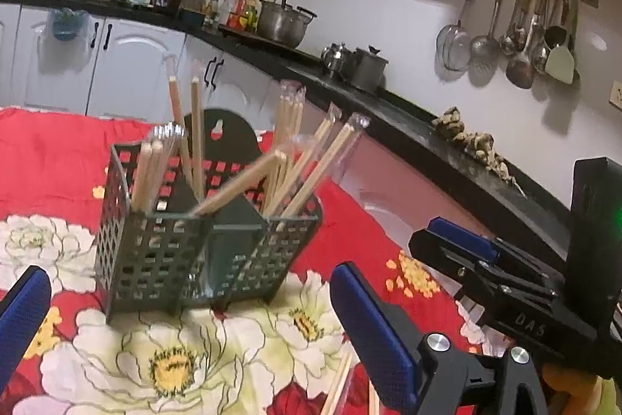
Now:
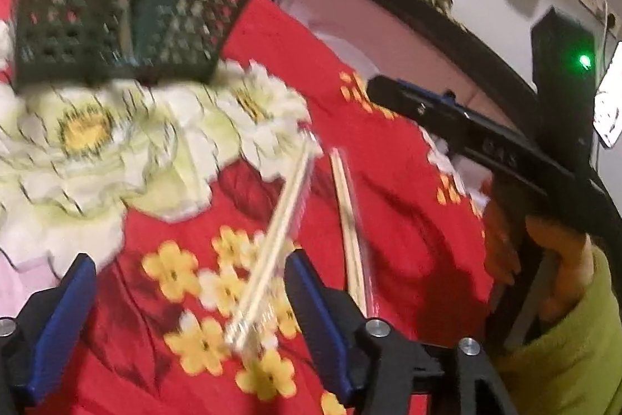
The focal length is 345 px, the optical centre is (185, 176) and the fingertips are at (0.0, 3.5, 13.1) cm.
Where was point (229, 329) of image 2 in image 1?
out of view
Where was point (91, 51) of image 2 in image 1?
[175, 292]
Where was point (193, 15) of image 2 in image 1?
[262, 257]
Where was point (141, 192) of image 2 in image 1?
out of view
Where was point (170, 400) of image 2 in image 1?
out of view
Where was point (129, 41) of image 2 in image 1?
[205, 279]
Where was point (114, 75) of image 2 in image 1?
[192, 305]
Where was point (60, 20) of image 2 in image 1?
[150, 272]
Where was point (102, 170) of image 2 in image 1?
[186, 407]
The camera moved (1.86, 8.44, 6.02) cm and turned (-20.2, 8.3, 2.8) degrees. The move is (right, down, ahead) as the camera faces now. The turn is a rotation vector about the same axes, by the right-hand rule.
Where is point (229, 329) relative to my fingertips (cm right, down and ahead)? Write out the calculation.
Match in image 1: out of view, so can't triangulate
Depth ≈ 14.4 cm
Right of the camera ≈ 2.0 cm
Down from the camera ≈ 6.9 cm
Offset = (right, down, depth) − fingertips = (2.0, 6.9, 14.4) − (0.0, 3.5, 13.1) = (2.0, 3.4, 1.3) cm
Between the fingers? no
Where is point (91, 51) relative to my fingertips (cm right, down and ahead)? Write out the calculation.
Match in image 1: (175, 292)
Lens distortion: too large to triangulate
Depth ≈ 22.4 cm
Right of the camera ≈ -6.6 cm
Down from the camera ≈ -8.8 cm
Offset = (right, down, depth) − fingertips = (-6.6, -8.8, 22.4) − (0.0, 3.5, 13.1) = (-6.6, -12.3, 9.3) cm
Between the fingers? no
